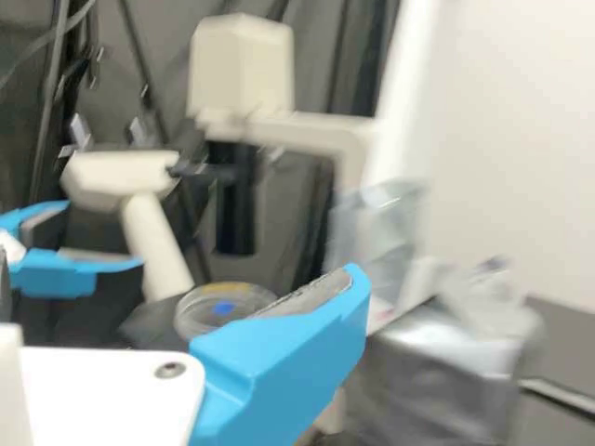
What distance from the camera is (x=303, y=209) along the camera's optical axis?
3.848 ft

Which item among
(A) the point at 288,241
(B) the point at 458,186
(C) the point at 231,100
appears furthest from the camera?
(A) the point at 288,241

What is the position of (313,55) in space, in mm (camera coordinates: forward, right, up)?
(1025, 31, 423)

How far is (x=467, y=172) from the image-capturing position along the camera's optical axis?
0.92 metres

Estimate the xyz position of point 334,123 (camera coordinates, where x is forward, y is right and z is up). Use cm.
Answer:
(26.5, 2.1, 6.5)

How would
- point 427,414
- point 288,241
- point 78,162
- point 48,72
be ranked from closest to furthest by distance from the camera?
point 427,414
point 78,162
point 48,72
point 288,241

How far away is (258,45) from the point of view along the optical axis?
317 mm

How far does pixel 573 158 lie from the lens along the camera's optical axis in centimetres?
78.3

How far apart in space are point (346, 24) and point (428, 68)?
3.082ft

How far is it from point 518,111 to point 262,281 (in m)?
0.75

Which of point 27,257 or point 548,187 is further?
point 548,187

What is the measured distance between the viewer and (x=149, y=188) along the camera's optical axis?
0.51 m

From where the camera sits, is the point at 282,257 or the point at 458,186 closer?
the point at 458,186

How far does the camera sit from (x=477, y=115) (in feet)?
2.92

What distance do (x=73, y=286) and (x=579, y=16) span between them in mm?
913

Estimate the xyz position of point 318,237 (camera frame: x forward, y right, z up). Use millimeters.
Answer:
(1239, 52, -45)

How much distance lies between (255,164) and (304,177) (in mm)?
789

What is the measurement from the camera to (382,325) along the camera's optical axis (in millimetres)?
244

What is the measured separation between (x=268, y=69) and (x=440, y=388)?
26.0cm

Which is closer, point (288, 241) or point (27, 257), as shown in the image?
point (27, 257)

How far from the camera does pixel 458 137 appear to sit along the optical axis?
0.92 metres

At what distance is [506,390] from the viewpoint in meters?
0.21

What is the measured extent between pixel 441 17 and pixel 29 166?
0.67 meters
